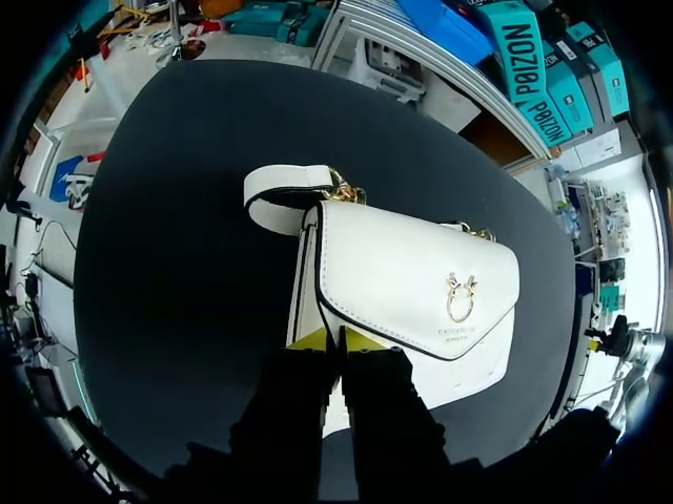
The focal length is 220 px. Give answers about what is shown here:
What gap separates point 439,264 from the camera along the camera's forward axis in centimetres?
13.9

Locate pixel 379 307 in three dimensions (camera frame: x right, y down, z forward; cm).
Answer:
(2.3, 3.1, 11.6)

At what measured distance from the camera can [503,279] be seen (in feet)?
0.520

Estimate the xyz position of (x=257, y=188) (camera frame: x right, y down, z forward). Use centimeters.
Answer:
(-5.1, -4.0, 13.5)

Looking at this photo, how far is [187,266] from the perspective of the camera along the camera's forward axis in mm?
125

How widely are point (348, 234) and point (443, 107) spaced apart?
3.829 ft

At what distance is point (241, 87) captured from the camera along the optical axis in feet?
0.489

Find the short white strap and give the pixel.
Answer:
[280,191]

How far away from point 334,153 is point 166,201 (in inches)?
5.39

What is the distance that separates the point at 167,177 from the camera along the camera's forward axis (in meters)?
0.124

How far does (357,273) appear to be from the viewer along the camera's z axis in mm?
114

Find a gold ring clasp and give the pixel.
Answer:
[459, 299]

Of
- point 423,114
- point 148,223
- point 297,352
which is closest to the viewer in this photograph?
point 297,352

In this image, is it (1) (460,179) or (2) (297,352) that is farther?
(1) (460,179)

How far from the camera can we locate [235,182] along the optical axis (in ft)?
0.466

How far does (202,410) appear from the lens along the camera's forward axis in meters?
0.111

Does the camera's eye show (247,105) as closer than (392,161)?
Yes

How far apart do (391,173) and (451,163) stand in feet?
0.319

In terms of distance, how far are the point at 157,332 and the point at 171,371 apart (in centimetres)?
3.0
